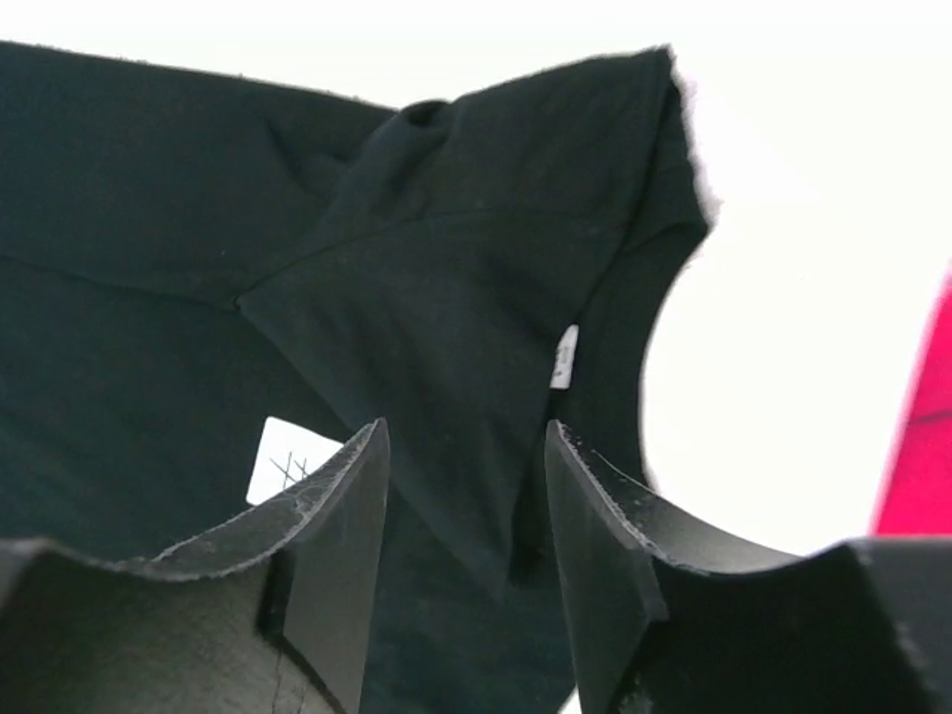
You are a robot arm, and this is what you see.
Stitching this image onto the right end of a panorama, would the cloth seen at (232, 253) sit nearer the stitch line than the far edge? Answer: yes
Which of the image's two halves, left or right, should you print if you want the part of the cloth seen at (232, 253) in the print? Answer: left
